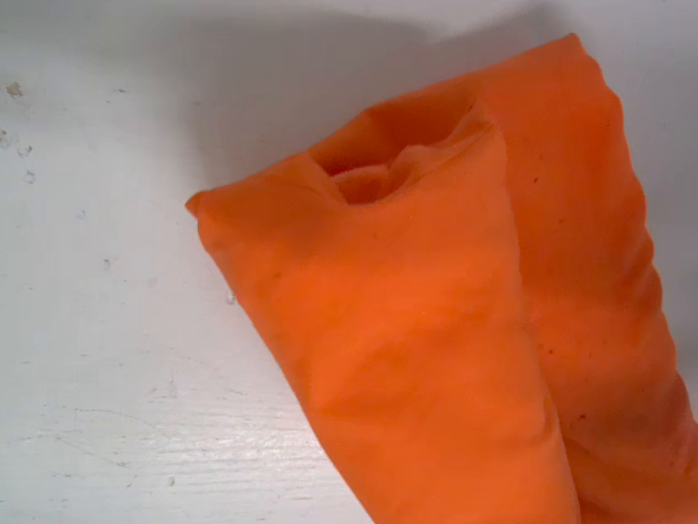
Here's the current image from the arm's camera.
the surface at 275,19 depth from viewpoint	19.6cm
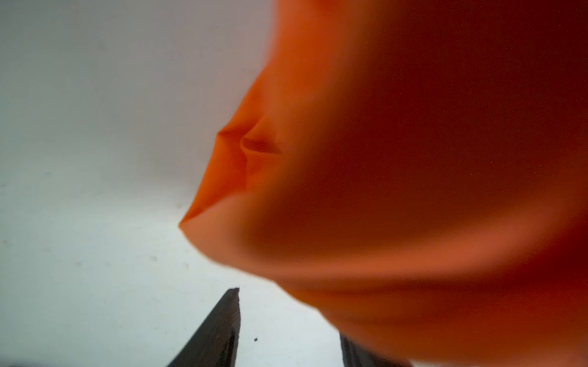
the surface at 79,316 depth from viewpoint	15.3cm
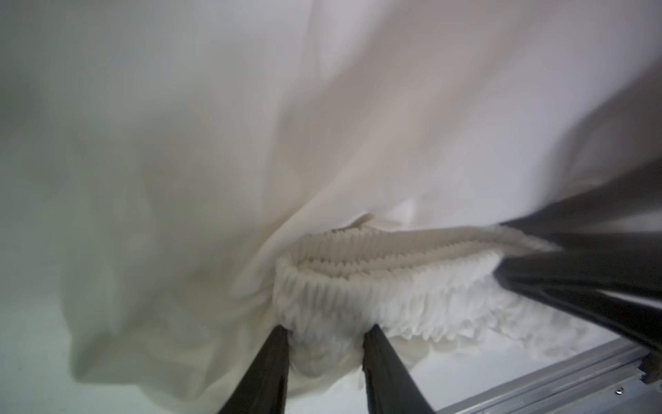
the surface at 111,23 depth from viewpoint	6.2cm
